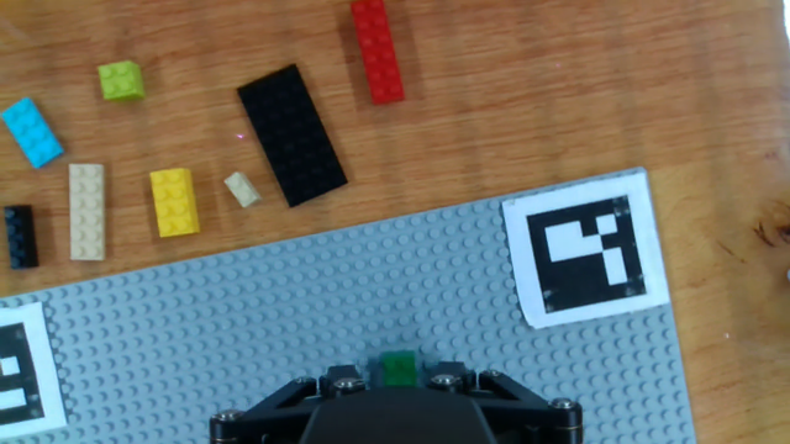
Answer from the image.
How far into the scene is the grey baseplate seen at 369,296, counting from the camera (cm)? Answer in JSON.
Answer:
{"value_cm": 27.9}
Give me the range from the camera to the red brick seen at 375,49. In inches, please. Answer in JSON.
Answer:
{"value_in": 10.5}
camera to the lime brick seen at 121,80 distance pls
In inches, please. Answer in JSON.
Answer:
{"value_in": 10.6}
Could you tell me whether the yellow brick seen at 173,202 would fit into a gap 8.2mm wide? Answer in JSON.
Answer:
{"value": false}
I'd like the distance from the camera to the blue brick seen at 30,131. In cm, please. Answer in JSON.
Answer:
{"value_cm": 27.9}
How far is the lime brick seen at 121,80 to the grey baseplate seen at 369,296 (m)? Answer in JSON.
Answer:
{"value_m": 0.159}
